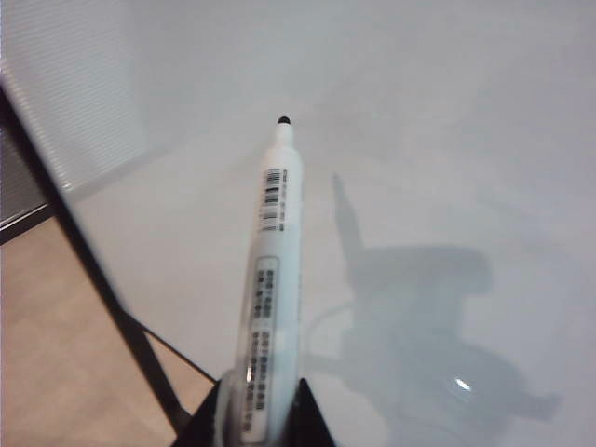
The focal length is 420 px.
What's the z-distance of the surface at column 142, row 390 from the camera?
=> Depth: 1501 mm.
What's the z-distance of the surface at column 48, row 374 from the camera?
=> Depth: 1583 mm.
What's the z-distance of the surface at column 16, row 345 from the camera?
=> Depth: 1708 mm.
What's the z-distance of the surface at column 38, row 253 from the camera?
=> Depth: 2148 mm.
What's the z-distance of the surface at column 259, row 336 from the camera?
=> Depth: 98 mm.
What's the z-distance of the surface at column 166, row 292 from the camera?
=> Depth: 612 mm.
